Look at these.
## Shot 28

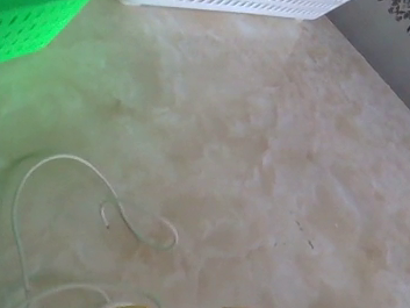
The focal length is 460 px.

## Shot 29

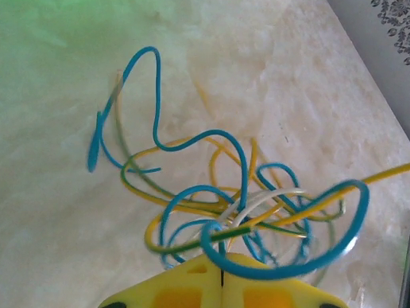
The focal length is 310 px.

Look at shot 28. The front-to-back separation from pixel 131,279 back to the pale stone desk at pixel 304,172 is 0.135 m.
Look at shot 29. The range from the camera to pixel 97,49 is 0.195 m.
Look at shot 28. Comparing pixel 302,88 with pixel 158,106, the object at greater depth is pixel 302,88.
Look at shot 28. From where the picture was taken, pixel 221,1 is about 0.370 m away.
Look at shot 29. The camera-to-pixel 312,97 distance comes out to 0.351 m.
